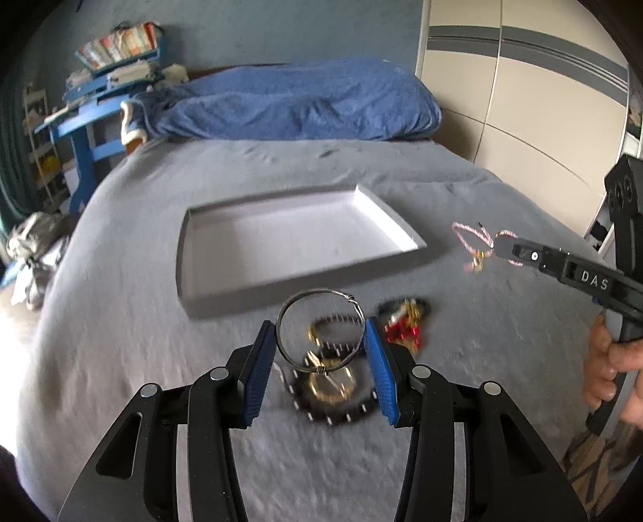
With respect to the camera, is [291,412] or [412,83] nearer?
[291,412]

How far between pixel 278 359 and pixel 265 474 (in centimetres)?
10.4

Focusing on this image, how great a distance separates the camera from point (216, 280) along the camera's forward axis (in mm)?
269

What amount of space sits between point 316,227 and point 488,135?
151.1 cm

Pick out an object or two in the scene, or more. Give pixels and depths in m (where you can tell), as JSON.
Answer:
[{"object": "white shallow cardboard tray", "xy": [209, 257], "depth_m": 0.298}, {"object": "thin grey wire bangle", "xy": [321, 333]}]

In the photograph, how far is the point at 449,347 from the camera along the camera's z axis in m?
0.221

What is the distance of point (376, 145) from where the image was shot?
0.819m

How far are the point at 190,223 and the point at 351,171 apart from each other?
39.8cm

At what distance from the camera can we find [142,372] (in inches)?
6.82

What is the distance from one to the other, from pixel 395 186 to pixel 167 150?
73.9cm

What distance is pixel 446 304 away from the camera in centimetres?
26.8

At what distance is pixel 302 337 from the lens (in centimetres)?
22.7

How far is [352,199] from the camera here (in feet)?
1.394

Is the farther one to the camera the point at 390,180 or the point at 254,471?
the point at 390,180

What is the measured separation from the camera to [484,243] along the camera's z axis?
14.78 inches

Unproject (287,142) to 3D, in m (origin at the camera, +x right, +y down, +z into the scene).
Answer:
(-0.122, -0.436, 0.795)

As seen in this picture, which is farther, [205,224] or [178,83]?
[178,83]

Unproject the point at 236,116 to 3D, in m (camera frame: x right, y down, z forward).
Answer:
(-0.330, -0.576, 0.789)
